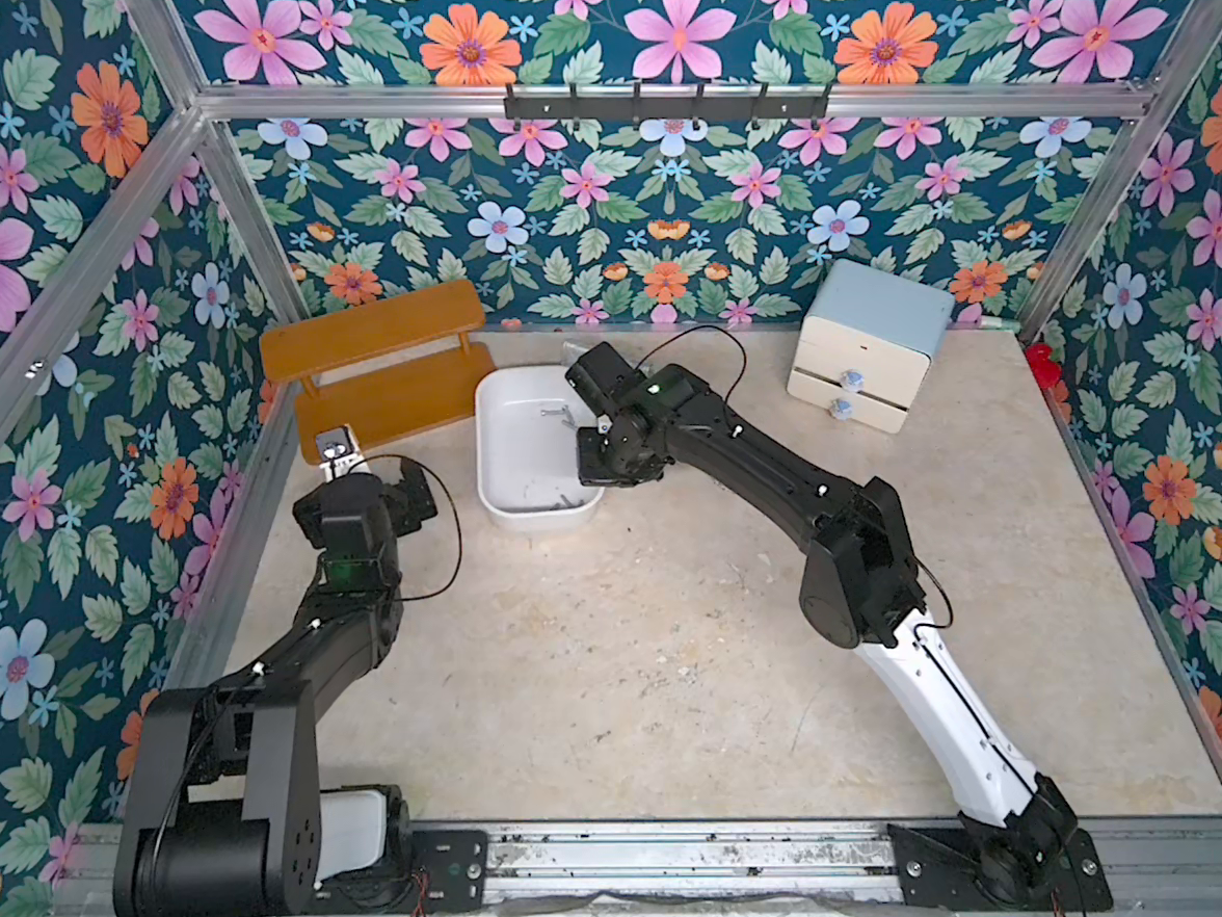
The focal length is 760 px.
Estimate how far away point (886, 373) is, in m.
0.995
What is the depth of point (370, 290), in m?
1.208
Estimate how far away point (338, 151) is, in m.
1.020
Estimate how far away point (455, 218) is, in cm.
110.7
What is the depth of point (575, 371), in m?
0.815
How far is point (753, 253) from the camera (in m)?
1.159
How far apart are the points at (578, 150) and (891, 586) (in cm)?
68.2
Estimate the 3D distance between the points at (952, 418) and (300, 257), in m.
1.001
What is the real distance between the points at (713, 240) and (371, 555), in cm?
68.2
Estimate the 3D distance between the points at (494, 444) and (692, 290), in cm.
39.8
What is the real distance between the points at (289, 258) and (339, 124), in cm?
25.9
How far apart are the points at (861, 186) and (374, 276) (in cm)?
74.0
